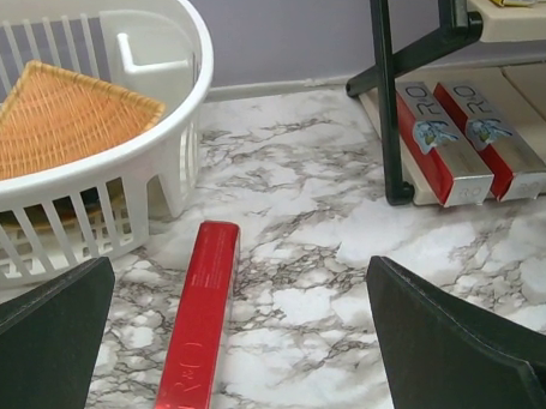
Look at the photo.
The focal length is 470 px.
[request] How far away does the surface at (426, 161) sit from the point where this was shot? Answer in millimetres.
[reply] 539 mm
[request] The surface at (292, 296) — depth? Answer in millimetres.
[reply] 467 mm
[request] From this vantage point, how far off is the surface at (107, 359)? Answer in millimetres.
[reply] 411 mm
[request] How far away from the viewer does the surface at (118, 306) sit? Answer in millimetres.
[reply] 447 mm
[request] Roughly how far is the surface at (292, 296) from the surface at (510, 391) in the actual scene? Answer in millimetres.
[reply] 405 mm
